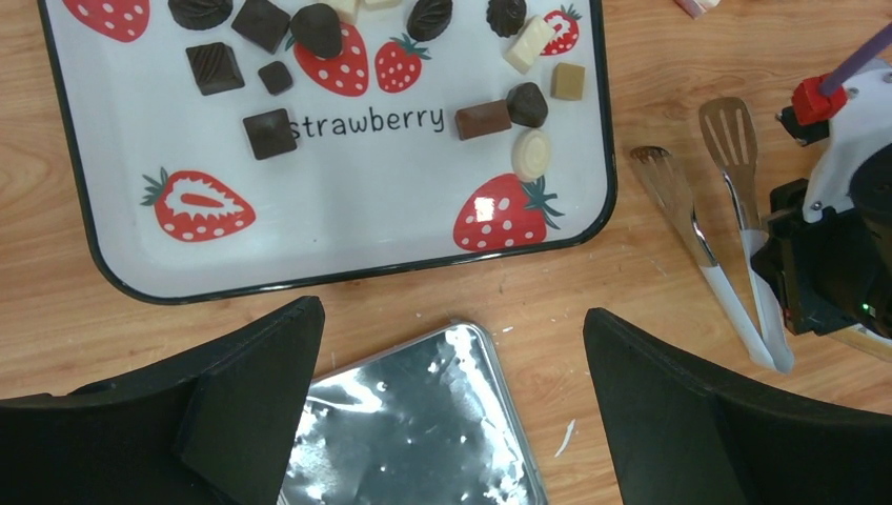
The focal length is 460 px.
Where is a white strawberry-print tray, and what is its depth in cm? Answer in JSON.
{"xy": [348, 221], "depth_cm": 31.6}
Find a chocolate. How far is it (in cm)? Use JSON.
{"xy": [317, 29], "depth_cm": 28.8}
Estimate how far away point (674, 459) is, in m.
0.088
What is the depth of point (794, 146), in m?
0.395
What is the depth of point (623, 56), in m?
0.354
